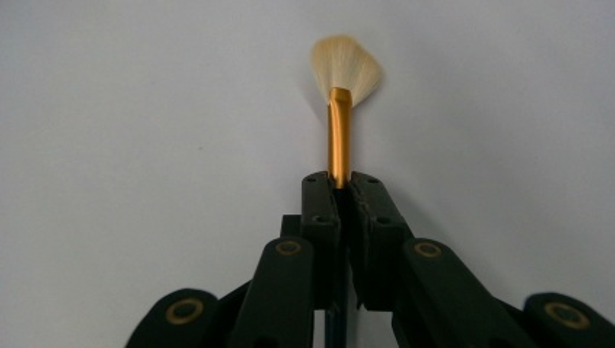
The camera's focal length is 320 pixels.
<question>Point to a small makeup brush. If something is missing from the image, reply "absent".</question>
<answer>(337, 138)</answer>
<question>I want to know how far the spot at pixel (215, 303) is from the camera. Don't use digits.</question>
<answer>fifty-six millimetres</answer>
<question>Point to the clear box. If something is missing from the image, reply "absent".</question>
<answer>absent</answer>
